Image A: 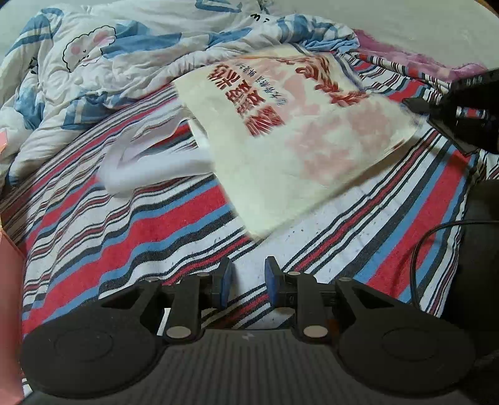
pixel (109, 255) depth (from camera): 17.2 cm
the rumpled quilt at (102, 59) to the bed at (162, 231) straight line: 59.8 cm
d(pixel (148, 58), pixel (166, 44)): 7.8 cm
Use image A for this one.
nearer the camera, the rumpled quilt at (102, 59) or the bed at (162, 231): the bed
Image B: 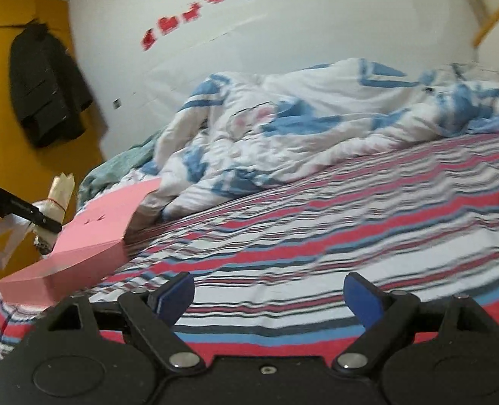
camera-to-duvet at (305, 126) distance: 79.9 cm
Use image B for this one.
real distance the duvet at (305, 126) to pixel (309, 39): 79.5 cm
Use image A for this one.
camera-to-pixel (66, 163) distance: 34.6 cm
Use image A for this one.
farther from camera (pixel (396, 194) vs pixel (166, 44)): pixel (166, 44)
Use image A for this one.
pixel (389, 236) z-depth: 16.7 cm
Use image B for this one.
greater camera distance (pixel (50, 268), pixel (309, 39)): pixel (309, 39)
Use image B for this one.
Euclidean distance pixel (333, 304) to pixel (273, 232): 20.8 cm
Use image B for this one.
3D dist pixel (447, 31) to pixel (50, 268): 194.2 cm
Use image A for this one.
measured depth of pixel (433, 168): 21.6 cm
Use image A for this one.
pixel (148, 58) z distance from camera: 49.8 cm
